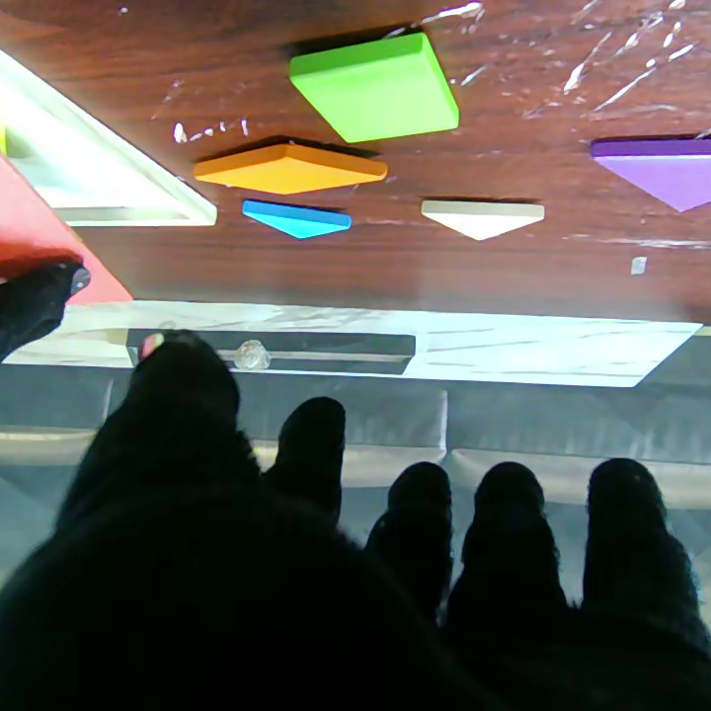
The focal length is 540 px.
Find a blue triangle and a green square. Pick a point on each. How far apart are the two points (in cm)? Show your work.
Blue triangle: at (298, 220), depth: about 32.6 cm
Green square: at (373, 85), depth: about 18.6 cm
Offset across the image: about 4.6 cm
Depth offset = 32.6 - 18.6 = 14.0 cm
Total distance = sqrt(offset across the image^2 + depth offset^2) = sqrt(4.6^2 + 14.0^2) = 14.7 cm
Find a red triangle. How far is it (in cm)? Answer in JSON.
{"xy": [13, 238], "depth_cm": 26.2}
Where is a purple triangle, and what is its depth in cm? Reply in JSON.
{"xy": [689, 171], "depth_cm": 23.6}
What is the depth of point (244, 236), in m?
0.382
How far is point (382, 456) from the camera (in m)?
0.640
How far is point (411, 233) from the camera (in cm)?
35.4
